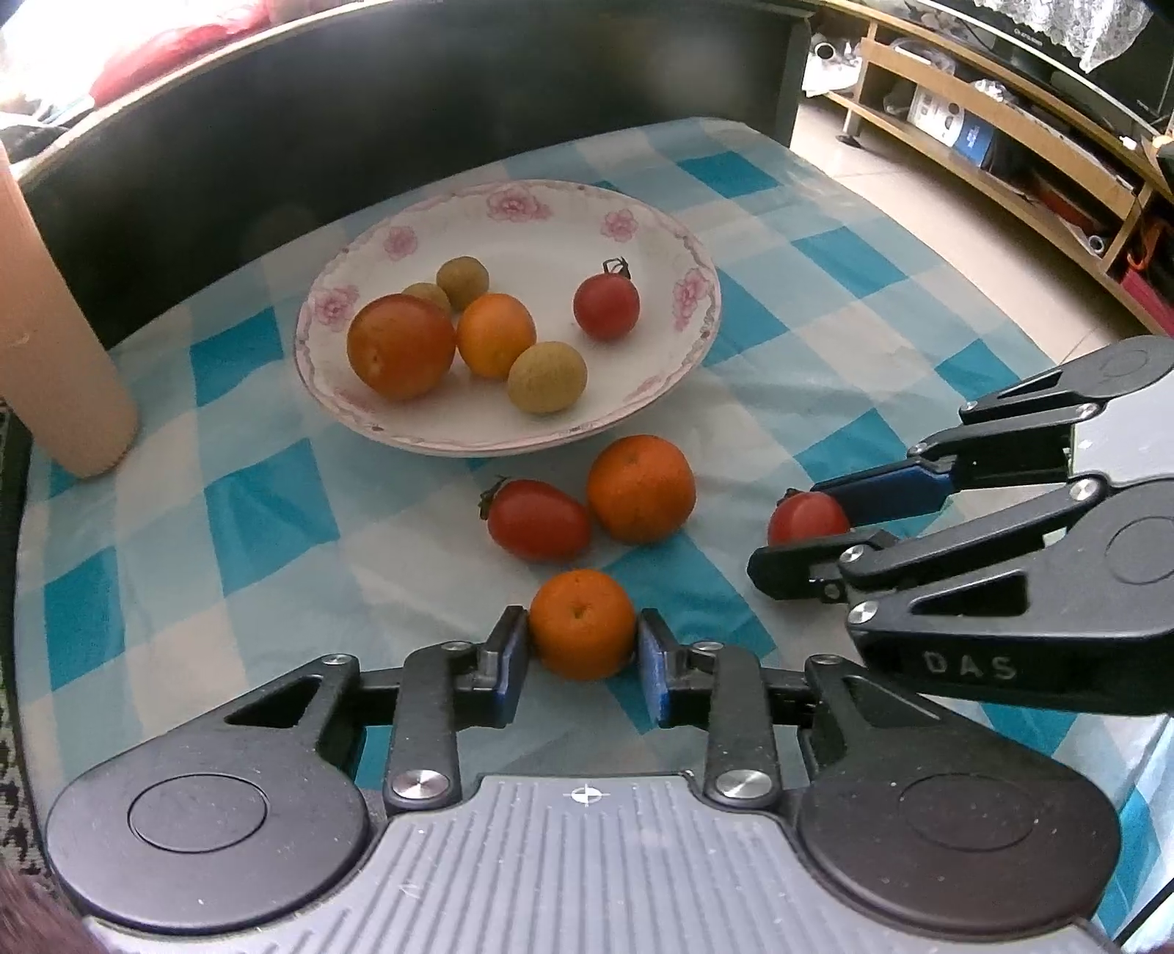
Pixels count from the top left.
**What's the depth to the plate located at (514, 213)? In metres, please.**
About 0.267m.

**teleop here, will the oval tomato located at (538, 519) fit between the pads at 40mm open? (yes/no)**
Yes.

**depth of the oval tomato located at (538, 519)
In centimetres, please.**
About 17.4cm.

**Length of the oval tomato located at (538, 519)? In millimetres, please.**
About 39mm.

